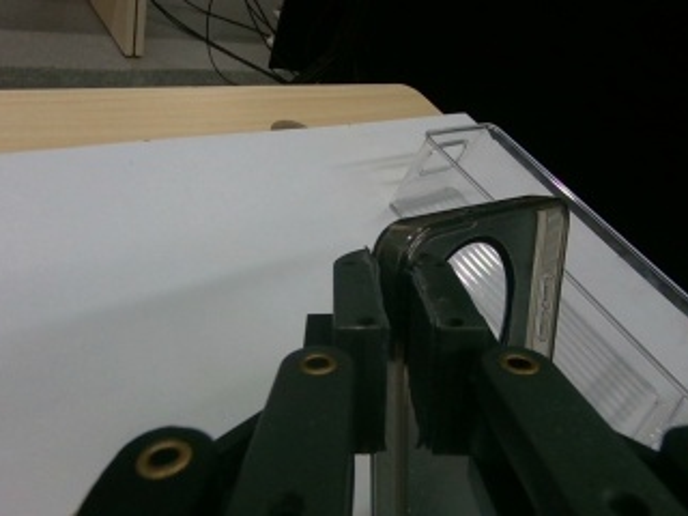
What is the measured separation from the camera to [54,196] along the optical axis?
28.4 centimetres

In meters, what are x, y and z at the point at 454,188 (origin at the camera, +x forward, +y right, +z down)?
(0.390, 0.093, -0.058)

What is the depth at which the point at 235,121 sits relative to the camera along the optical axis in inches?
17.19

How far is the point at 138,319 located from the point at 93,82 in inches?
58.85

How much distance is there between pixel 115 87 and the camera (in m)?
1.482

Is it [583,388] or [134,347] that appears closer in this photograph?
[134,347]

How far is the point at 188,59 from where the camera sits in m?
1.731

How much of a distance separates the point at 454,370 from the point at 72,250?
25.7 centimetres

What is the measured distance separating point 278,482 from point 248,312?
0.773 ft

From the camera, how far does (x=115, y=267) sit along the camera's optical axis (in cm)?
26.8

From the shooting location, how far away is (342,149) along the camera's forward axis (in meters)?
0.431

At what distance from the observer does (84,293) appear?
25.1cm

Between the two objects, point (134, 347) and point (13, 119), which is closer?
point (134, 347)

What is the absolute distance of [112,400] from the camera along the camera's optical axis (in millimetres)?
221

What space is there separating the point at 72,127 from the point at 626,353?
0.469 meters

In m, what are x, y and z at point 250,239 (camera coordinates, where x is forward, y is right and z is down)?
(0.319, -0.064, -0.012)

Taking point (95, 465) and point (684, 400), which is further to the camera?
point (684, 400)

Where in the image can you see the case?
(540, 267)
